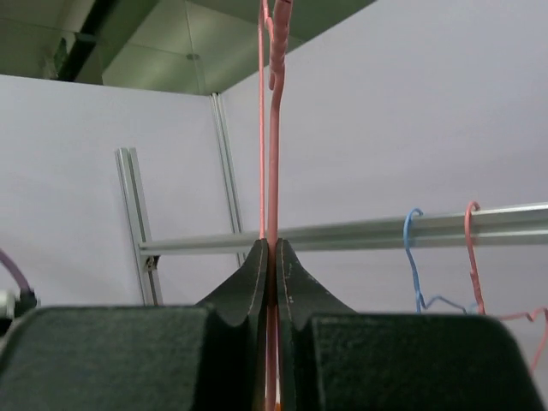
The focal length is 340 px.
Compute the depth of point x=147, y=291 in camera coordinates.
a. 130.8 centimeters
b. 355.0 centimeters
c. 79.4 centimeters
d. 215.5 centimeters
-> c
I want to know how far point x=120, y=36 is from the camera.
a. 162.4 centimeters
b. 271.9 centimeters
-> b
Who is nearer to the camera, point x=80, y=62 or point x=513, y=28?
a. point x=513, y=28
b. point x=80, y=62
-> a
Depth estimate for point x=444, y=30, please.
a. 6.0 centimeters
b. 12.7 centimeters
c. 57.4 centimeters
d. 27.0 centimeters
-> c
